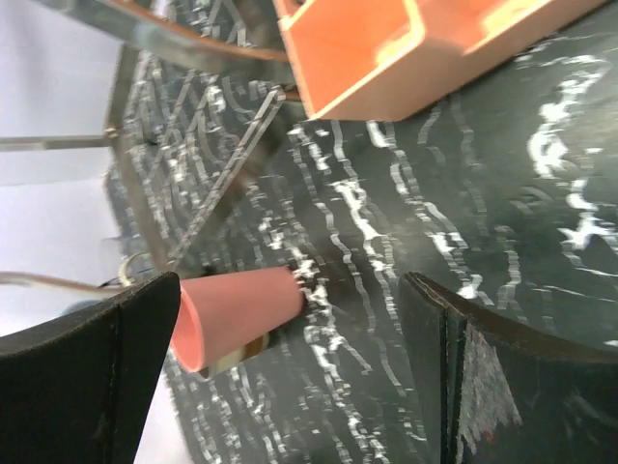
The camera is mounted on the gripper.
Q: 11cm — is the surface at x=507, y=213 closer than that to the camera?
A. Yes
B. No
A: B
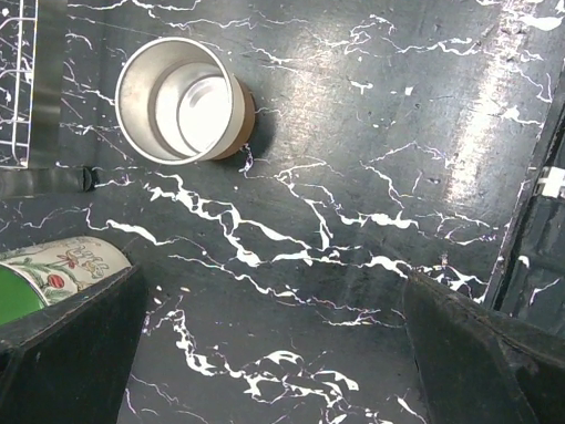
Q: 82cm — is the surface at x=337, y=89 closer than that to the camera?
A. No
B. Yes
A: B
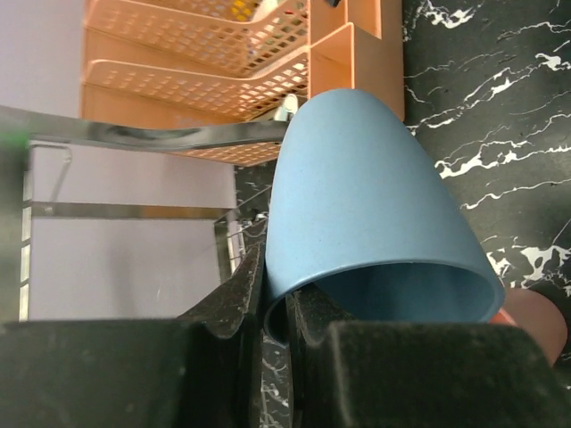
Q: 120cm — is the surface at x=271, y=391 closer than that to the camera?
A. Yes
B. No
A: A
